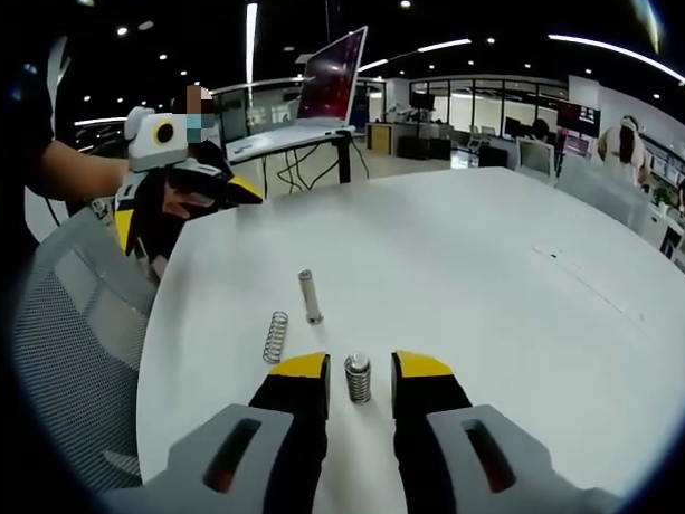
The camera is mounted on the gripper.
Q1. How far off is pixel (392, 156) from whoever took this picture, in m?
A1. 4.796

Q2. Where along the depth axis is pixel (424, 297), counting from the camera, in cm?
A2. 24.2

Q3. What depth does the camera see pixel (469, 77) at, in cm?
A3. 402.8

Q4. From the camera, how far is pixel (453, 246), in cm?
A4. 32.3

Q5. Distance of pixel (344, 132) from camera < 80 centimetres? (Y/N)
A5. Y.

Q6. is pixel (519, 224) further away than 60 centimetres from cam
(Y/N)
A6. N.

